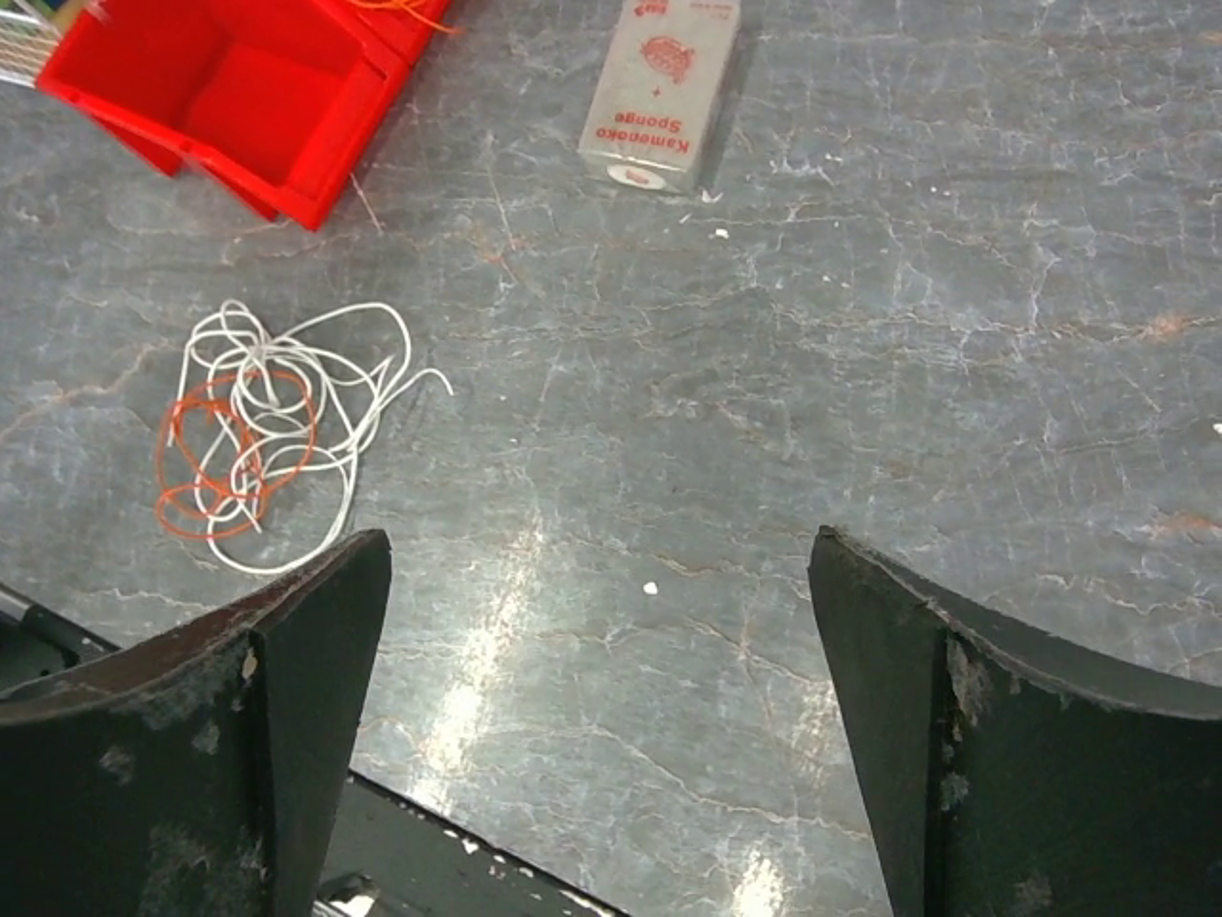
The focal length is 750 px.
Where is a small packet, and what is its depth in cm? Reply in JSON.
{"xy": [652, 119], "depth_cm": 41.7}
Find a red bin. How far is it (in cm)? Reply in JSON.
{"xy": [270, 94], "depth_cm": 50.0}
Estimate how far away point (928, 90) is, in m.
0.421
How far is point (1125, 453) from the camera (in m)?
0.363
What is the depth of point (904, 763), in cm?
10.6
